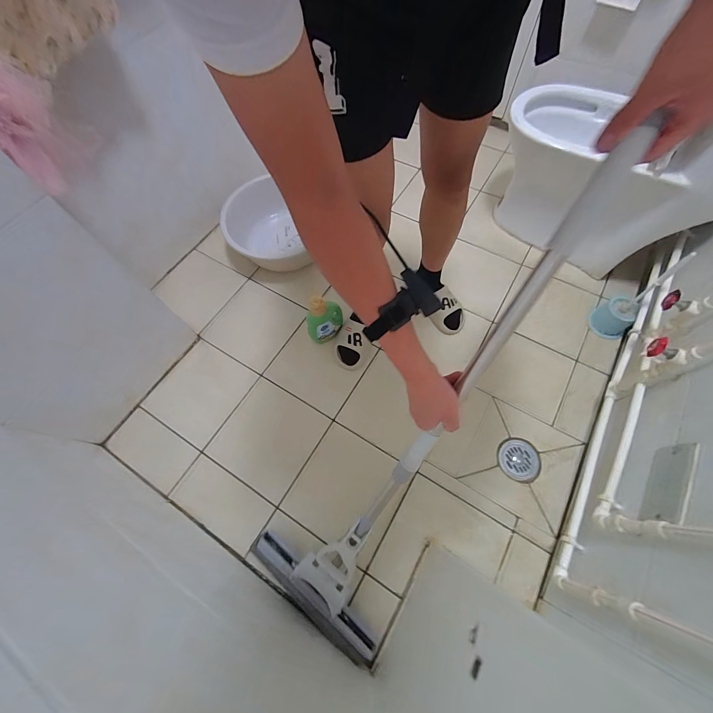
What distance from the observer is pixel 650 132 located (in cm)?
29.5

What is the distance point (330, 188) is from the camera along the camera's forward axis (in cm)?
37.1

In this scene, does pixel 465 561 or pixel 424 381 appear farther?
pixel 465 561

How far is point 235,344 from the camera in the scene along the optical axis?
3.855ft

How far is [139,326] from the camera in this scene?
3.469 feet

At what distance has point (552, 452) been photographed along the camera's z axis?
3.183 feet

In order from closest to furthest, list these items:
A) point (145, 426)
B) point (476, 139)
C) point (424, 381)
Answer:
point (424, 381) < point (476, 139) < point (145, 426)

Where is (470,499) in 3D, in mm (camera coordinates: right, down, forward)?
(336, 423, 933)

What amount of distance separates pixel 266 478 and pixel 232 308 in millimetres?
653

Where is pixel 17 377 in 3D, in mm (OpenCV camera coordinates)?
(-846, 53, 788)

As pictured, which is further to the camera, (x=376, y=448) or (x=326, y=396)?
(x=326, y=396)

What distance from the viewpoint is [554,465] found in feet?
3.14

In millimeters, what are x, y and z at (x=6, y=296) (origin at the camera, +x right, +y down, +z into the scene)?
(-768, -131, 693)

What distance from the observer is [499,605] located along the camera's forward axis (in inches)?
31.91

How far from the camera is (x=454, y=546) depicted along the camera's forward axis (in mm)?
874

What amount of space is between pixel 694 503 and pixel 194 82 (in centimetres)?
181.2

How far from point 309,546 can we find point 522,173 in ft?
4.50

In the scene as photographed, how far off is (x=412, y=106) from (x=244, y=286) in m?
0.92

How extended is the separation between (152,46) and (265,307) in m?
0.85

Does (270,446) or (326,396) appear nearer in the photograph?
(270,446)

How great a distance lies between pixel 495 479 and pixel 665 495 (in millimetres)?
395

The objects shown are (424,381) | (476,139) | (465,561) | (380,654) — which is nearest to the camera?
(424,381)

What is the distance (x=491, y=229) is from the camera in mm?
1363
